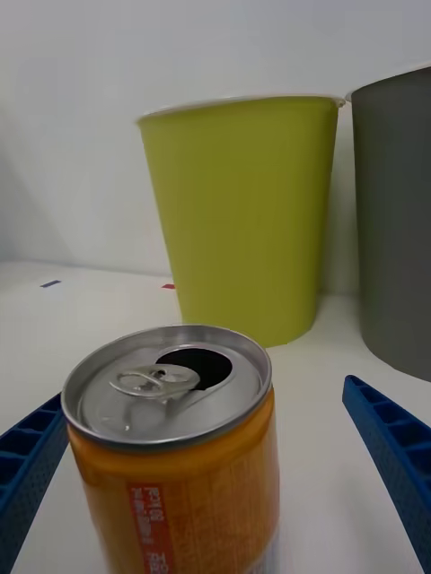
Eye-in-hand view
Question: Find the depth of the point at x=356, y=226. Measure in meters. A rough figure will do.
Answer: Around 0.44 m.

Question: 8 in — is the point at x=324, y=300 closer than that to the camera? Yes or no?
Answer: no

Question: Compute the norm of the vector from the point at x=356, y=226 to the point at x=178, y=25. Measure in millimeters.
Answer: Close to 345 mm.

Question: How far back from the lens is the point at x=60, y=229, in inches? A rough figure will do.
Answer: It's 28 in away.

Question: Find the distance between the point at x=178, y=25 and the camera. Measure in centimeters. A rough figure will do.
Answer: Its depth is about 45 cm.

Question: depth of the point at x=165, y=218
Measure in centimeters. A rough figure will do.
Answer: Estimated at 35 cm.

